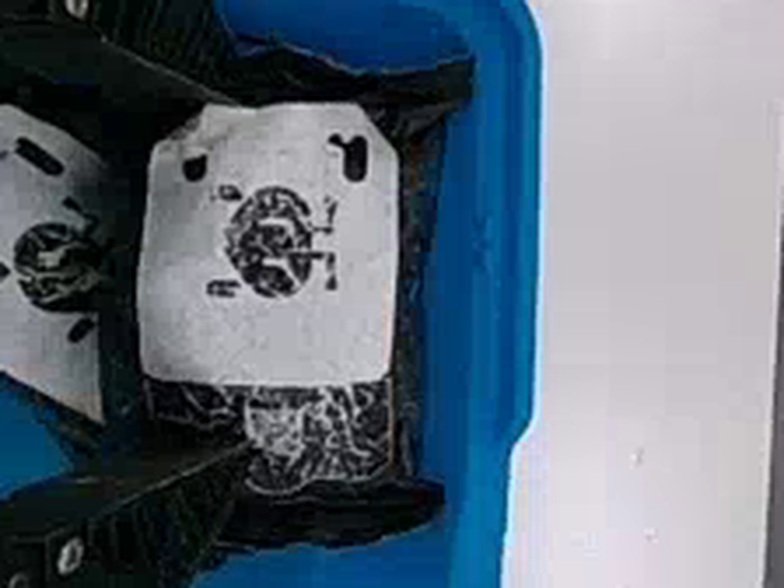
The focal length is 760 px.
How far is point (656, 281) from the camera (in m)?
0.311
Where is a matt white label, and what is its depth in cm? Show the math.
Position in the image: (267, 271)
Opposite edges: (267, 110), (267, 383)
Apparent size = 383 − 110 = 273 px
True size ≈ 6.1 cm
Depth = focal length × true size ÷ apparent size = 760 × 6.1 ÷ 273 = 17.0 cm
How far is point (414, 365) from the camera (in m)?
0.202
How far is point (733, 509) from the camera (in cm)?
33.7
